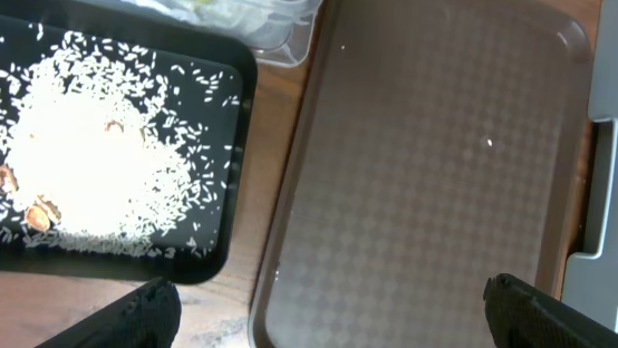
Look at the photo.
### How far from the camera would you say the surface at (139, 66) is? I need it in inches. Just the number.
11.9

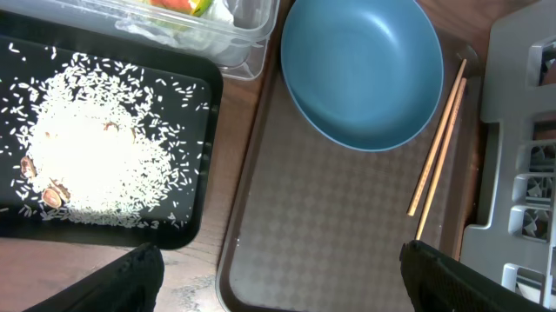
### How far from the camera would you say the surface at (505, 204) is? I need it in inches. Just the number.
13.8

